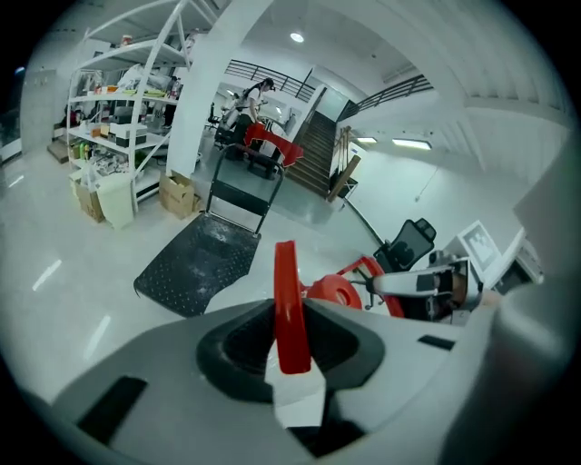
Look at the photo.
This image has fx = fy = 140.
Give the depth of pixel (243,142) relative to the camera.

Close to 2.09 metres.

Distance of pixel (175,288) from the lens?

The camera is 0.60 metres from pixel (175,288).

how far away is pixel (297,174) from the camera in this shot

It's about 3.23 metres away.

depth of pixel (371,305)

Pixel (371,305) sits about 1.36 metres away.

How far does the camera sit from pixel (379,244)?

The depth is 2.71 metres.

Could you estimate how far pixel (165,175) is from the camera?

About 0.98 metres from the camera.

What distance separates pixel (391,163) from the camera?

Estimated at 3.09 metres.

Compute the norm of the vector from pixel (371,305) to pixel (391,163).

Estimated: 3.85 metres.

